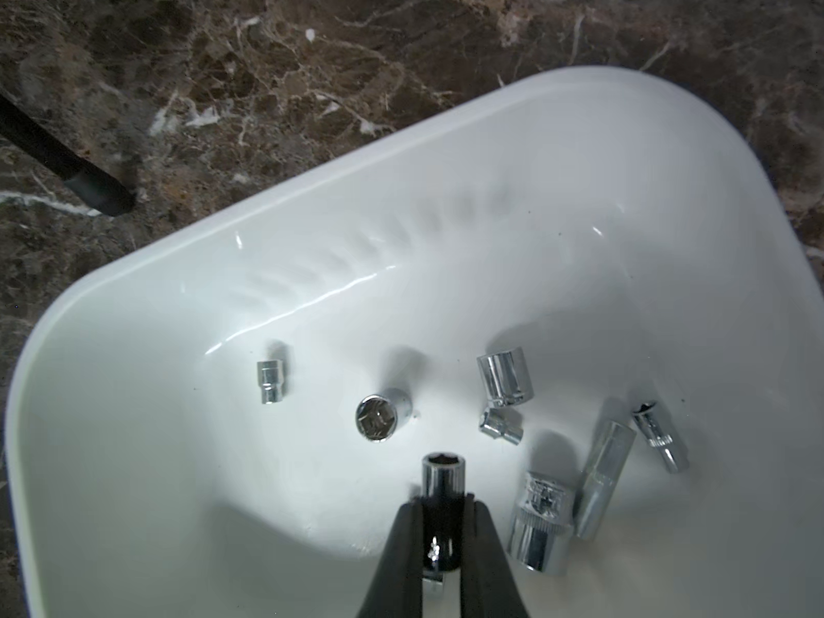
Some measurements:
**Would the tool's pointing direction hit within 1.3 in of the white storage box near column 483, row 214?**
No.

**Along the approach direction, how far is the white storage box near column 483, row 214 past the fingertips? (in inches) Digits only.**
3.5

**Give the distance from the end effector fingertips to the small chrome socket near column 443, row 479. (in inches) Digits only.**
0.5

